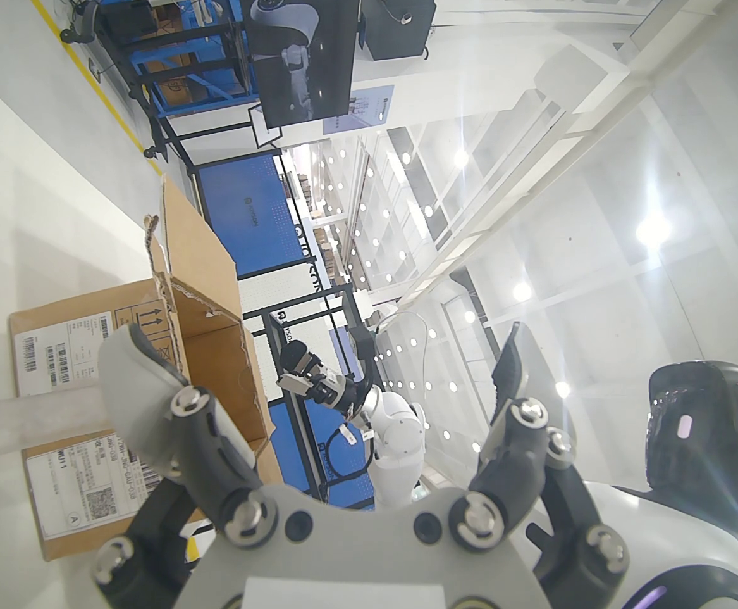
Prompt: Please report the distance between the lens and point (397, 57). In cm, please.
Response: 336.4 centimeters.

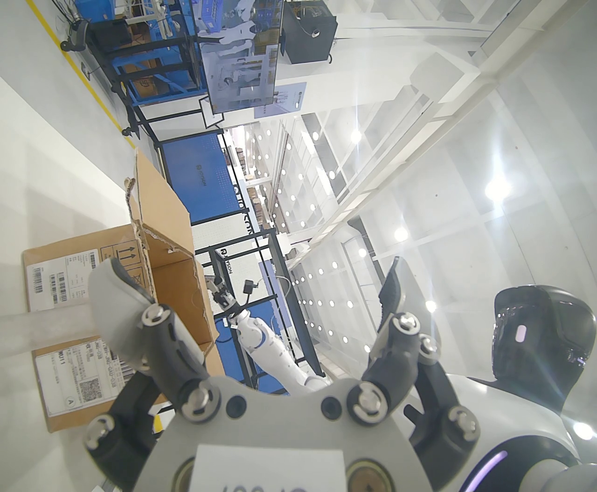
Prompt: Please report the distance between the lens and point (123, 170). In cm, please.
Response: 223.8 centimeters.

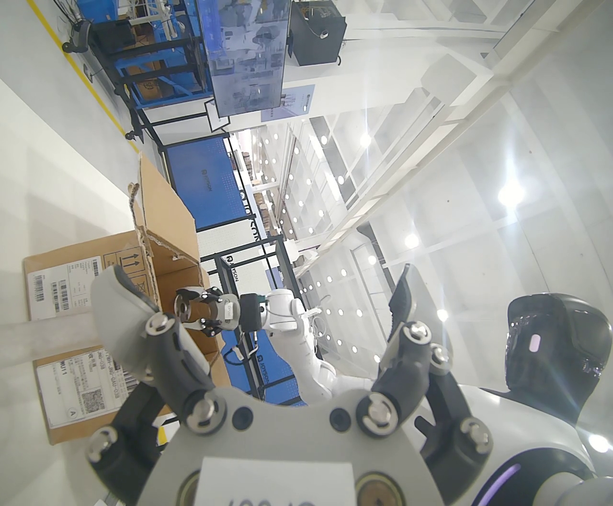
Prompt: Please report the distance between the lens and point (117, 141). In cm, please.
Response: 221.1 centimeters.

